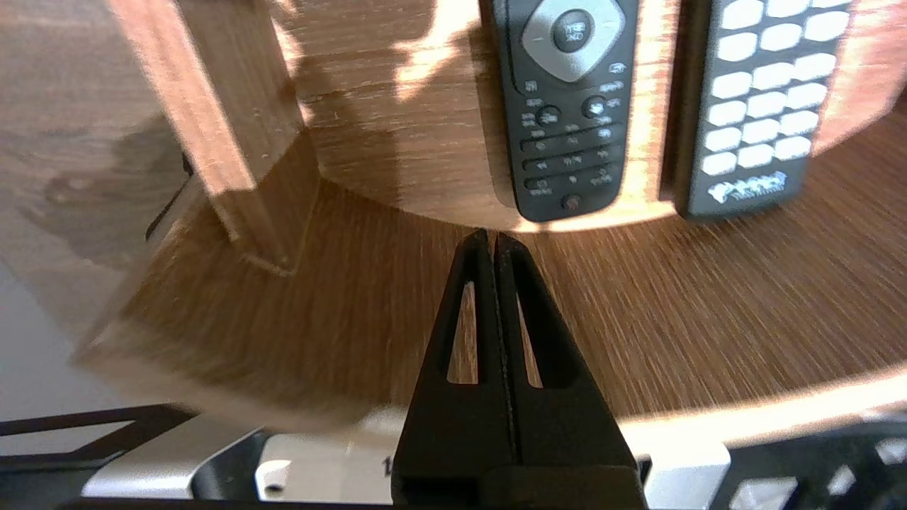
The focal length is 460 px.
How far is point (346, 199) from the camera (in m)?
0.187
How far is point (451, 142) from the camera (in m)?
0.184
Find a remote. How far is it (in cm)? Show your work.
Position in the image: (571, 140)
Edges: (504, 110), (628, 110)
Apparent size = 628 - 504 = 124 px
Actual size: about 4.6 cm
Depth = focal length * actual size / apparent size = 460 * 4.6 / 124 = 17.1 cm
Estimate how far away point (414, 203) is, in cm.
19.8
